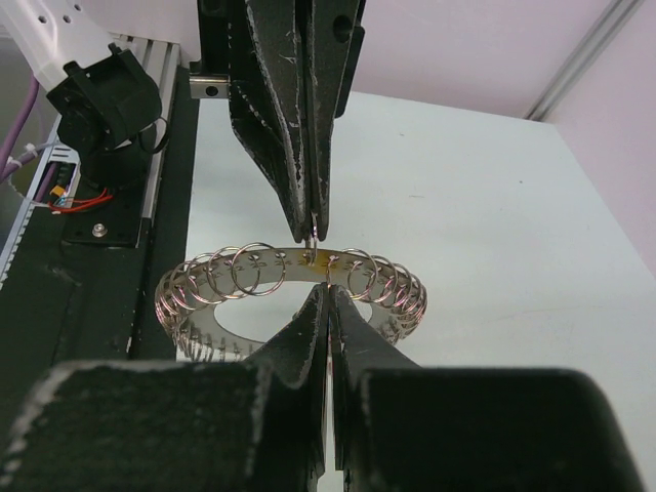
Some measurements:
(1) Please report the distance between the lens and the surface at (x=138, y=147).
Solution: 17.6 inches
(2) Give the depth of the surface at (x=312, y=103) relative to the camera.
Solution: 6.1 inches
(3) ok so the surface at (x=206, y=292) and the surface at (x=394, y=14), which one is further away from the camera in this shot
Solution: the surface at (x=394, y=14)
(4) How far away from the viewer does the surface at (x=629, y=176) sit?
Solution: 25.5 inches
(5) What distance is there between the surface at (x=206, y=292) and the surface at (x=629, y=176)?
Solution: 28.8 inches
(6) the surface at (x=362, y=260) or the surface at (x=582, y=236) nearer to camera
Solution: the surface at (x=362, y=260)
